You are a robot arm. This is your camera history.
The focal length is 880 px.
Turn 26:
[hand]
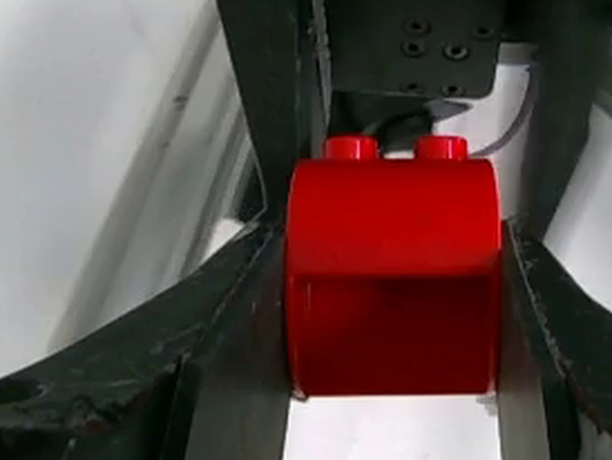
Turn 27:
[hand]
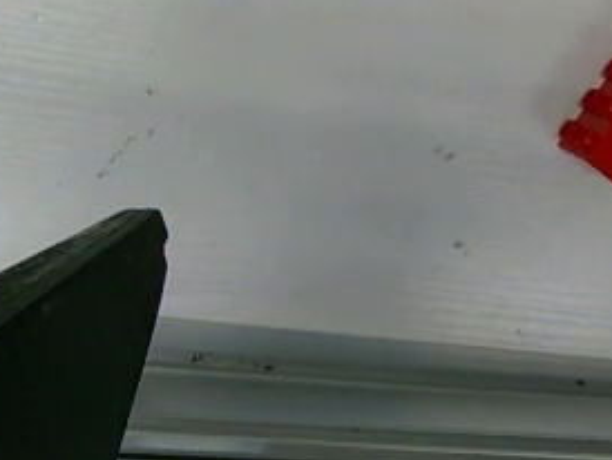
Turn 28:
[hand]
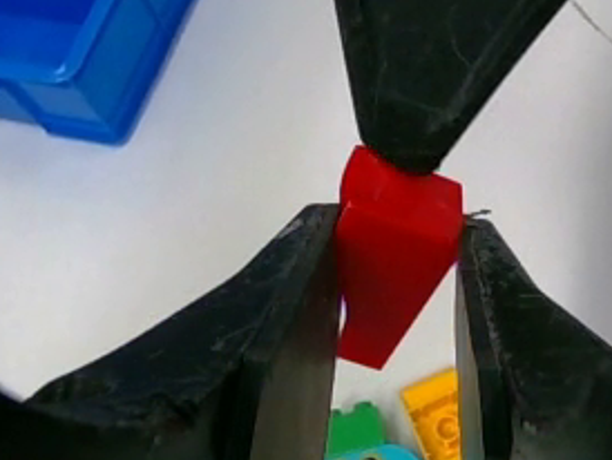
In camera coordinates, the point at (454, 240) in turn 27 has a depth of 369 mm.
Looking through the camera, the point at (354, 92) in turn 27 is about 345 mm away.
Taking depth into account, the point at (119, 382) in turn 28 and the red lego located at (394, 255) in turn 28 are 63 mm apart.
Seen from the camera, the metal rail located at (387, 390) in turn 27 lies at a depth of 395 mm.
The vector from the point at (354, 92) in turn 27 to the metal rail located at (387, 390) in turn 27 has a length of 135 mm.
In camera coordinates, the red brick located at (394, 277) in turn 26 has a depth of 132 mm.
